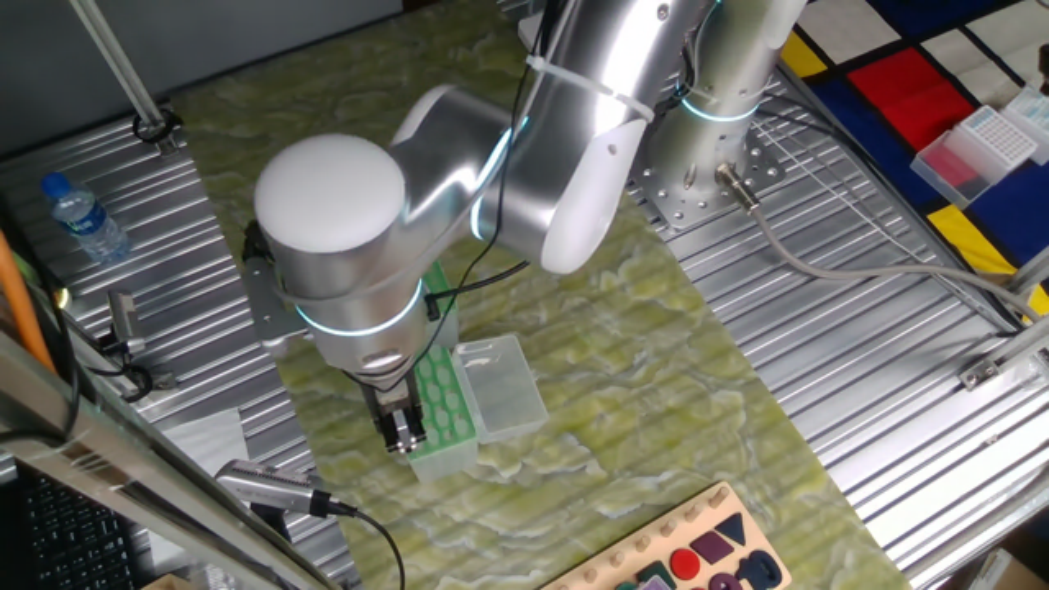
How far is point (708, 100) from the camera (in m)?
1.053
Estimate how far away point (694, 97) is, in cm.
106.5
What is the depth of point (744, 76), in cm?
100.3
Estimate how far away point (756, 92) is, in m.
1.047
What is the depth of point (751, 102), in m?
1.062
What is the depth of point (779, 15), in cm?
89.5
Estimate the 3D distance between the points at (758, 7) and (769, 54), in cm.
9.7
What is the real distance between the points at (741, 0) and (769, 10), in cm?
3.5
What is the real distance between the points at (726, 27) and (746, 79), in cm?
8.5
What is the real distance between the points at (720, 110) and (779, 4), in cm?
20.0
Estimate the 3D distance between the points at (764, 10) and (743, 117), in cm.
20.8
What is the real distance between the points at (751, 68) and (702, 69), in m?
0.065
